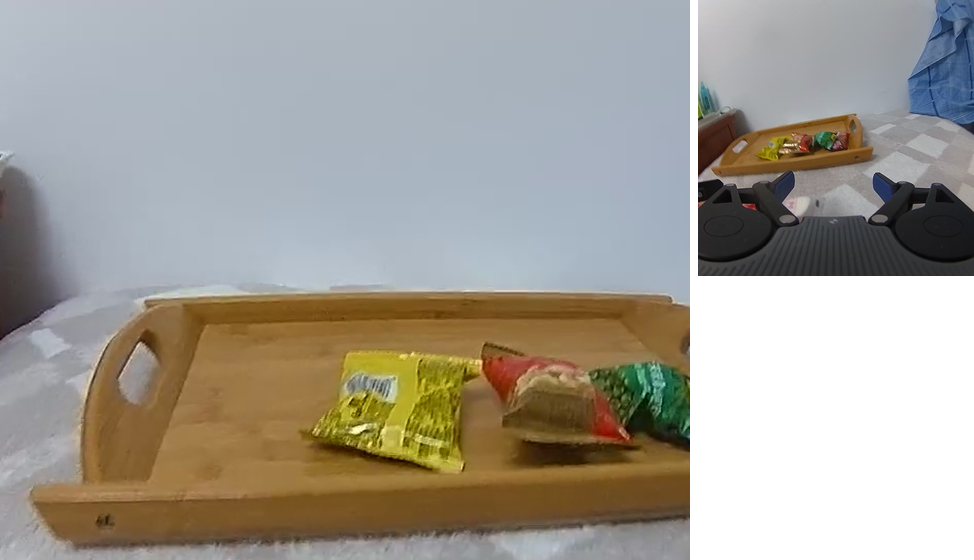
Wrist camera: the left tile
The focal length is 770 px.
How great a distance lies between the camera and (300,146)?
68.3cm

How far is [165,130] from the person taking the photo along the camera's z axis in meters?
0.681

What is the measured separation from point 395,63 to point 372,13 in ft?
0.161

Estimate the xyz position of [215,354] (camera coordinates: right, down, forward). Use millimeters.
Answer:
(-81, 45, 475)

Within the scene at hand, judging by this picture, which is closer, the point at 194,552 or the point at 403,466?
the point at 194,552

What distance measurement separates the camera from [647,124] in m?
0.664

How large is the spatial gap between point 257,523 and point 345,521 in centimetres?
3.5

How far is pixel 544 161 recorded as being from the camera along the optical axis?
2.227 feet

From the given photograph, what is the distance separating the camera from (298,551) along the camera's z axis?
0.963ft

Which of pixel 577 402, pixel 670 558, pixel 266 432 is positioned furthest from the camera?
pixel 266 432

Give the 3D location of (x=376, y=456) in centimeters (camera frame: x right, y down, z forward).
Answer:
(1.4, 8.2, 35.3)

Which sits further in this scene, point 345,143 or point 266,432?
point 345,143

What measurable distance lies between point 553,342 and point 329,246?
0.270 meters

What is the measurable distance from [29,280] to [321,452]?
48.3 centimetres

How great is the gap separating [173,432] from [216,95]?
0.378 metres

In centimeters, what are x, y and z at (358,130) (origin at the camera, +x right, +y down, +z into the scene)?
(0.9, -13.3, 67.7)

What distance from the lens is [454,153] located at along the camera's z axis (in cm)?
68.0

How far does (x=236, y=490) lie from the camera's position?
29.3cm

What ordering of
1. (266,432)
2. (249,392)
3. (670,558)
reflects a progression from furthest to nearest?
(249,392), (266,432), (670,558)

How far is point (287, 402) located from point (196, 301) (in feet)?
0.479

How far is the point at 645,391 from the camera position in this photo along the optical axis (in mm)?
344

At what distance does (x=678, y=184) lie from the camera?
67.9cm

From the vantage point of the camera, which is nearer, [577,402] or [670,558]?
[670,558]
